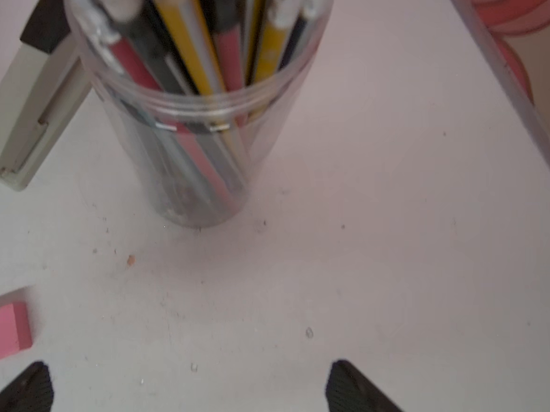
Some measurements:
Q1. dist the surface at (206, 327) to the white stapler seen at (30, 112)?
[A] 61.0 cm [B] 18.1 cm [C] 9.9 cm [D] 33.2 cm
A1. B

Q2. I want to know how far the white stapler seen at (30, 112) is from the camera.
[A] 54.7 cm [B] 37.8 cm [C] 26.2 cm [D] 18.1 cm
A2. D

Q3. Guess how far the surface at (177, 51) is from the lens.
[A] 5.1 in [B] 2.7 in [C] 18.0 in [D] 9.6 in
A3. B

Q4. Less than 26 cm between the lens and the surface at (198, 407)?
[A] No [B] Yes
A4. B

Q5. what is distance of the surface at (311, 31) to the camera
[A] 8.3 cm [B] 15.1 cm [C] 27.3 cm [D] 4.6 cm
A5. A

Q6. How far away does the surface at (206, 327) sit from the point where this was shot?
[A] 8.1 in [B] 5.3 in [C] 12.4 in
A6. A

